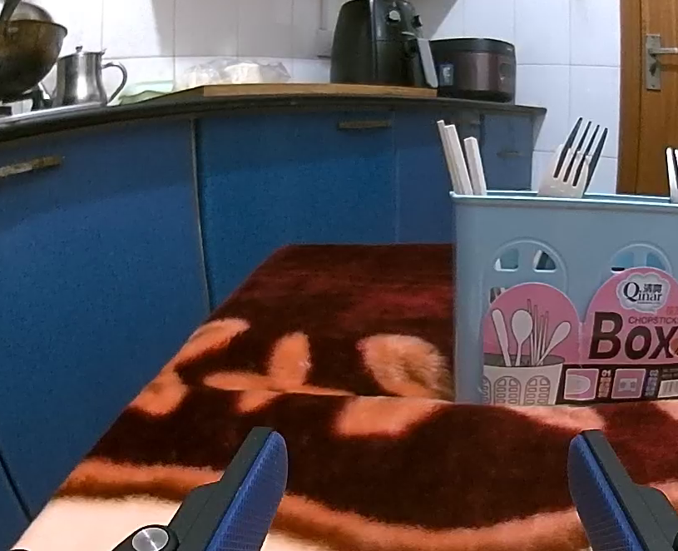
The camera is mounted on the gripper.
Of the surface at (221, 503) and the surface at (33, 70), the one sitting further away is the surface at (33, 70).
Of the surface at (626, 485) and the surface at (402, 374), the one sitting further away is the surface at (402, 374).
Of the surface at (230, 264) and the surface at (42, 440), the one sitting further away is the surface at (230, 264).
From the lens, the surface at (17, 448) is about 0.543 m away.
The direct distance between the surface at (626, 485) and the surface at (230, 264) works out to 0.735 m.
